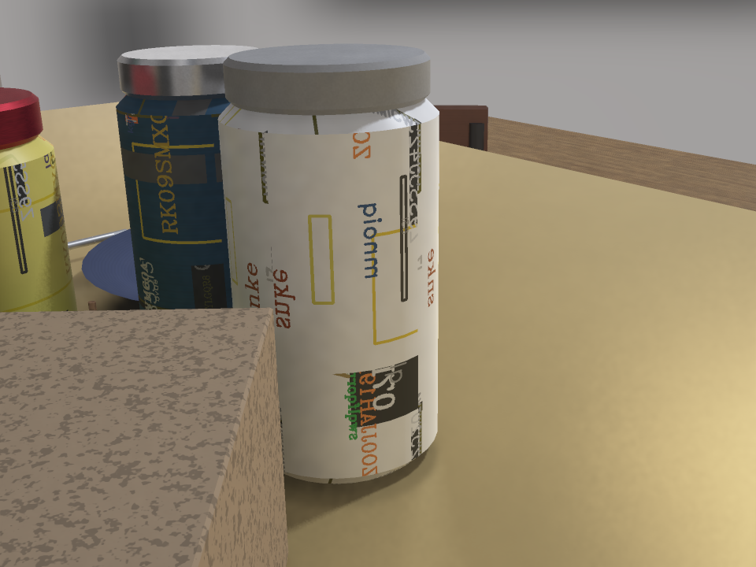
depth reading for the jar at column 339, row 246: 11 in
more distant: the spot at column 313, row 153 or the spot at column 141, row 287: the spot at column 141, row 287
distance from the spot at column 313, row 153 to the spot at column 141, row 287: 5 in
